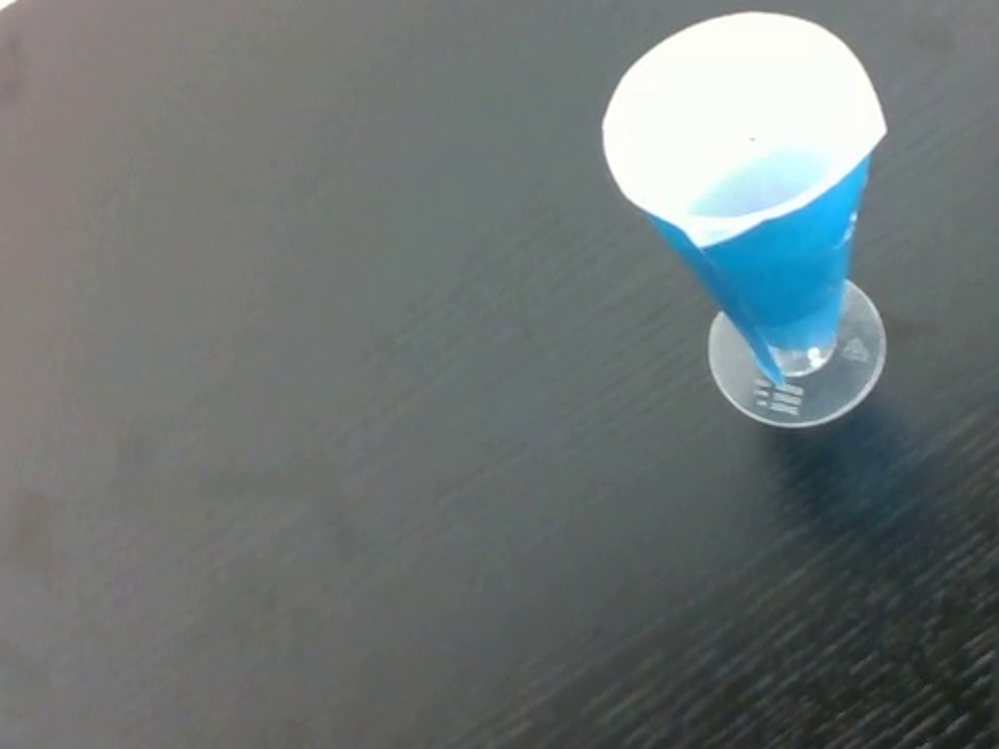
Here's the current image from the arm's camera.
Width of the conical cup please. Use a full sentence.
From the image, the width of the conical cup is estimated at 2.1 inches.
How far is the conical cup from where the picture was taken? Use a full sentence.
Seen from the camera, the conical cup lies at a depth of 10.0 inches.
